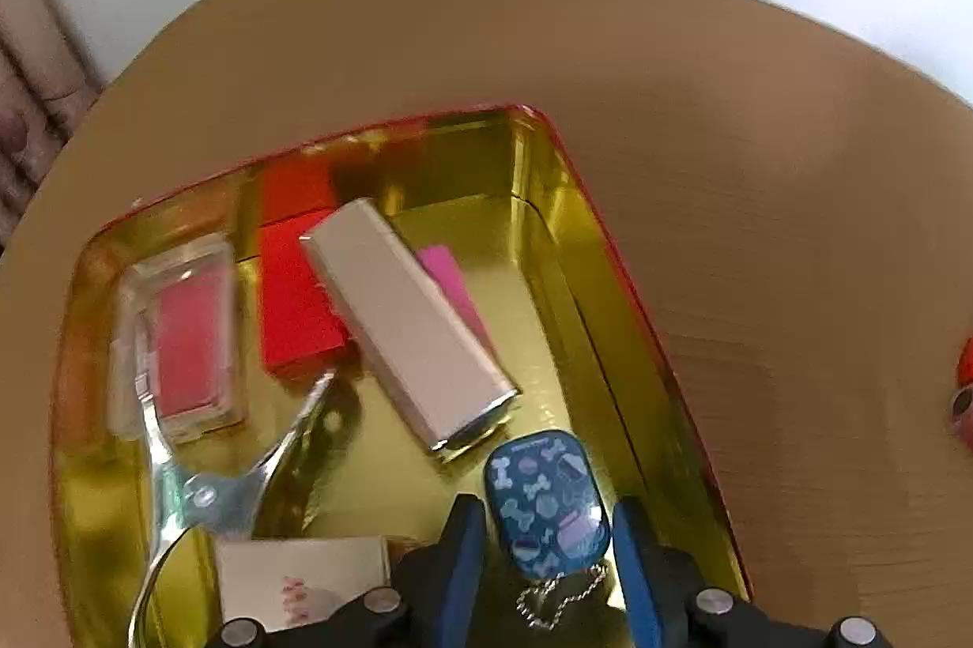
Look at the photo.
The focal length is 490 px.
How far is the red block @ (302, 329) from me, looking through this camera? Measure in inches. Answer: 6 in.
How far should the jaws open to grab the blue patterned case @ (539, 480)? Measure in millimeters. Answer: 26 mm.
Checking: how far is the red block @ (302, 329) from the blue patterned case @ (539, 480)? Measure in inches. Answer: 4 in.
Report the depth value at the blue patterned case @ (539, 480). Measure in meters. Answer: 0.12 m.
